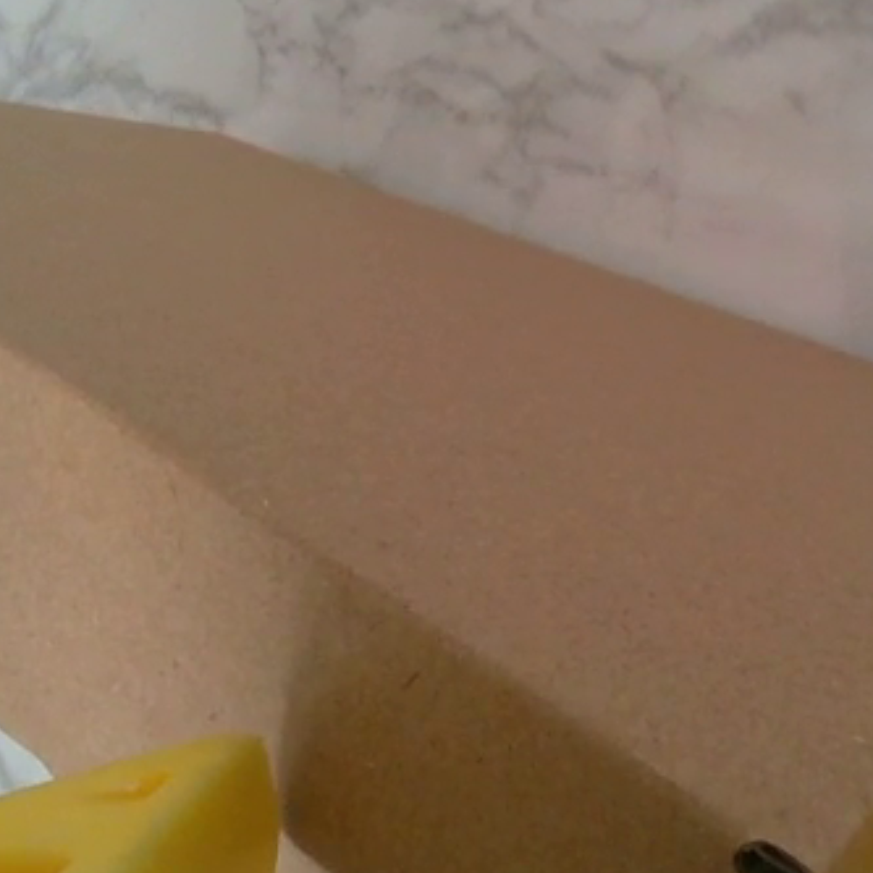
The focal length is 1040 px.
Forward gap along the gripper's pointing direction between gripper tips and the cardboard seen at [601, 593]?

Approx. 0.009 m.

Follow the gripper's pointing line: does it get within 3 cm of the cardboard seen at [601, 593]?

Yep.

